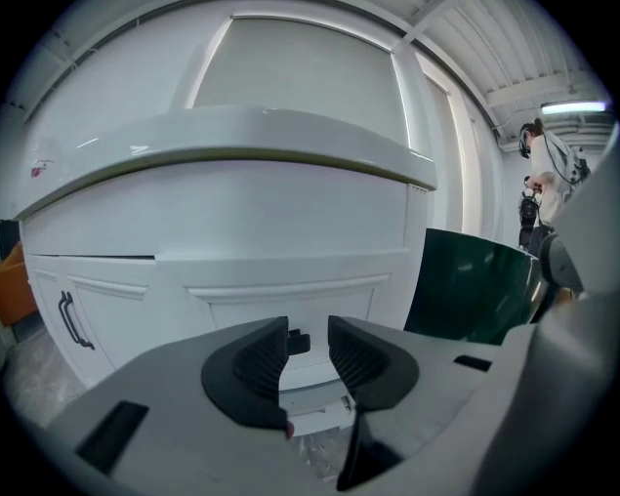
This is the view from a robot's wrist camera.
How far from the camera would you say the spot at 378,243 is (mm)? Just the number.
172

From the camera, how far is the spot at 238,217 (mm)? Just the number.
128

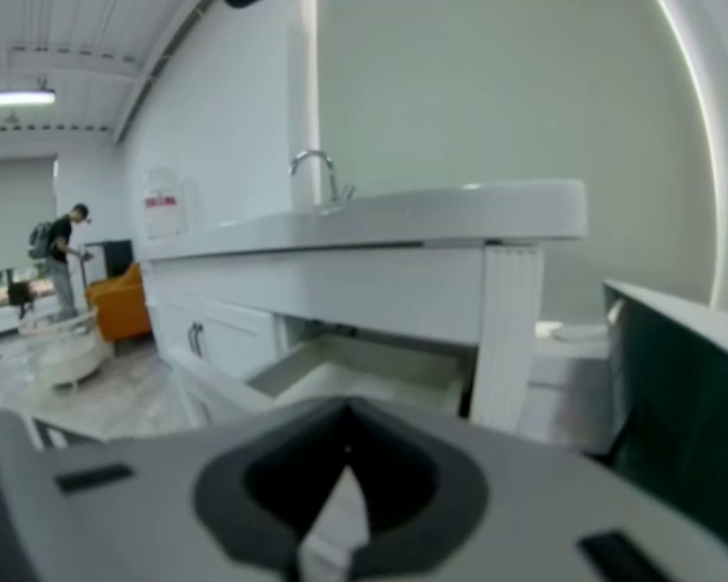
How far from the camera would you say the spot at 536,401 is (mm)? Just the number.
623

From the camera, how far is the sink bench seen at 390,220 (mm)? Just the number.
230

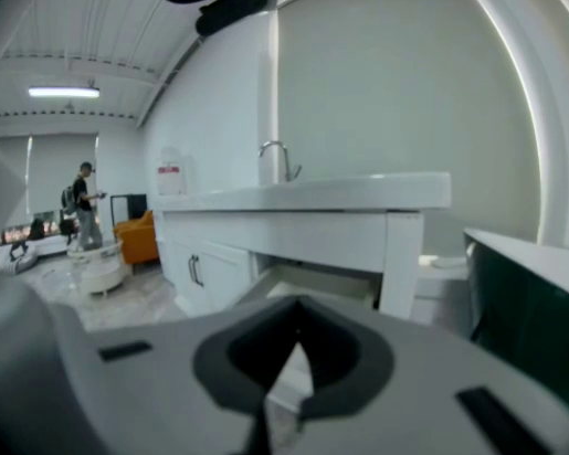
How far from the camera would you say the cabinet seen at 200,257 is (mm)? Just the number.
550

From the camera, how far is the spot at 188,294 (mm)? Just the number.
712

